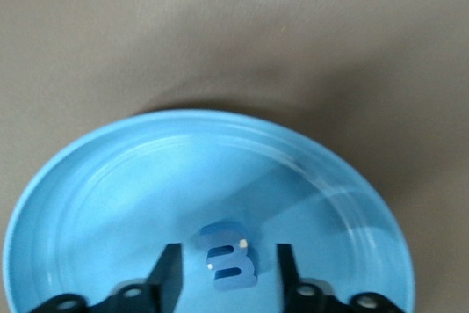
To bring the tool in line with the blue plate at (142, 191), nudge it left.
